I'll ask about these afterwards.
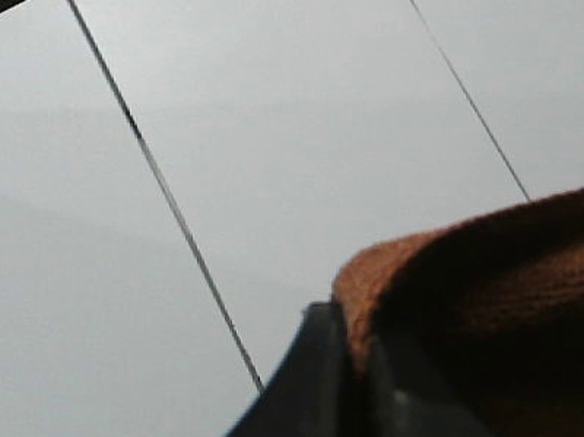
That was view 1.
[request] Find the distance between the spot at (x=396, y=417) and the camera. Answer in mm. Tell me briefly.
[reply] Looks like 83 millimeters.
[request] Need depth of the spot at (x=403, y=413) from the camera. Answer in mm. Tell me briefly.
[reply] Close to 84 millimeters.
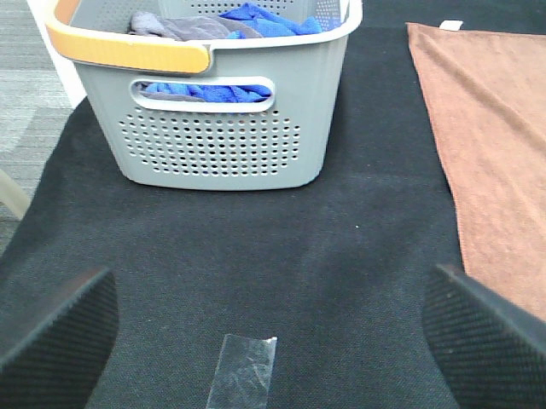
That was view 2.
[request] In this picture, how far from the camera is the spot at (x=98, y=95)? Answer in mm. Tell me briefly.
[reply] Close to 381 millimeters.
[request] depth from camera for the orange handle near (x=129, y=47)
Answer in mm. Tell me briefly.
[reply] Estimated at 334 millimeters.
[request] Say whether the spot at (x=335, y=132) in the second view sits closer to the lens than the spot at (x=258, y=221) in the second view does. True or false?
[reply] False.
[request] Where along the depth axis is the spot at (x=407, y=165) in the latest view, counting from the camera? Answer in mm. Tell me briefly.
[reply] 500 millimeters, roughly.
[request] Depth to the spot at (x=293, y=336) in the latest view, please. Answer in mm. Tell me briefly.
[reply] About 369 millimeters.
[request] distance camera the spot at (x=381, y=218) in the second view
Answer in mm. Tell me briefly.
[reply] It's roughly 451 millimeters from the lens.
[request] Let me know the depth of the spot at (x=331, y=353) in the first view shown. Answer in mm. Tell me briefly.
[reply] Around 99 millimeters.
